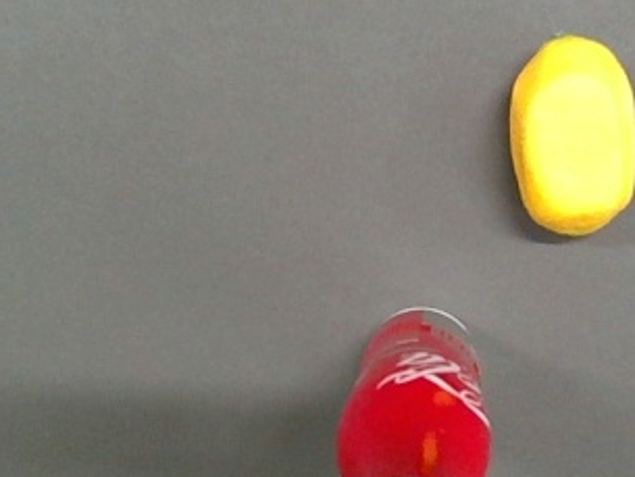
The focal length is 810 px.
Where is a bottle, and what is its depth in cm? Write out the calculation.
Pixel: (413, 436)
Opposite edges: (338, 461), (488, 461)
Span in the image = 488 - 338 = 150 px
Real span ≈ 4.7 cm
Distance from the camera = focal length × real span / span in the image = 810 × 4.7 / 150 = 25.4 cm
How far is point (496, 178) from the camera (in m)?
0.363
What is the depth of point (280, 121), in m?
0.360
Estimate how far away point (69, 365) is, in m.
0.376
